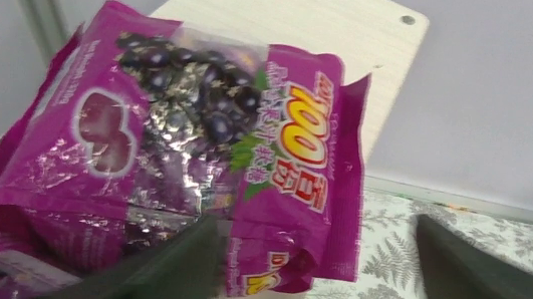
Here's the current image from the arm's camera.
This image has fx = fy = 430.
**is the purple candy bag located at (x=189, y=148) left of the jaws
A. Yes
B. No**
A

